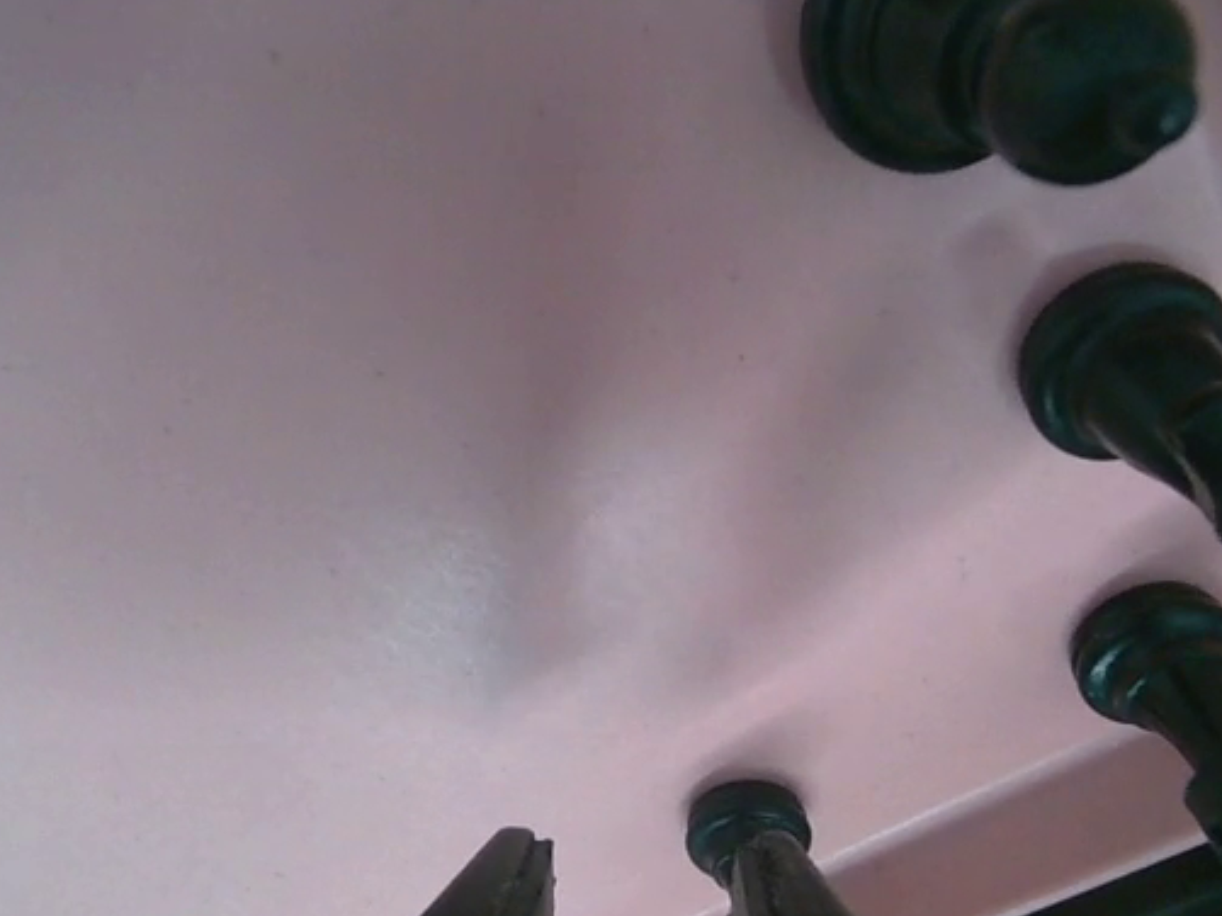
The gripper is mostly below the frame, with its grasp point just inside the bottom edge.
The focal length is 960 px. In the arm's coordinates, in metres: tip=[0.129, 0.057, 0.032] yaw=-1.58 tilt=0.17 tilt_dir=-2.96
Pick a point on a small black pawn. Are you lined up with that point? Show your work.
Small black pawn: pixel (1162, 652)
Going straight down, the gripper lands at: (648, 722)
Offset right in the picture: about 0.054 m
Offset up in the picture: about 0.016 m
Picture right, in the arm's axes = (cos(yaw), sin(yaw)) = (cos(-1.58), sin(-1.58)) = (-0.009, -1.000)
Picture up, in the arm's axes = (-sin(yaw), cos(yaw)) = (1.000, -0.009)
Move = offset right * picture right + offset up * picture up = 0.054 * (-0.009, -1.000) + 0.016 * (1.000, -0.009) = (0.016, -0.054) m
Goal = tip + move = (0.129, 0.057) + (0.016, -0.054) = (0.145, 0.003) m
Distance to move = sqrt(0.016^2 + (-0.054)^2) = 0.056 m
Lined up (within 0.02 m)? 0.056 >= 0.02, so no
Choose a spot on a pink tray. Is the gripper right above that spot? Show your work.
Pink tray: pixel (428, 416)
Going straight down, the gripper lands at: (648, 722)
Offset right in the picture: about -0.020 m
Offset up in the picture: about 0.042 m
Picture right, in the arm's axes = (cos(yaw), sin(yaw)) = (cos(-1.58), sin(-1.58)) = (-0.009, -1.000)
Picture up, in the arm's axes = (-sin(yaw), cos(yaw)) = (1.000, -0.009)
Move = offset right * picture right + offset up * picture up = -0.020 * (-0.009, -1.000) + 0.042 * (1.000, -0.009) = (0.042, 0.020) m
Goal = tip + move = (0.129, 0.057) + (0.042, 0.020) = (0.171, 0.077) m
Distance to move = sqrt(0.042^2 + 0.020^2) = 0.047 m
Lined up (within 0.02 m)? 0.047 >= 0.02, so no
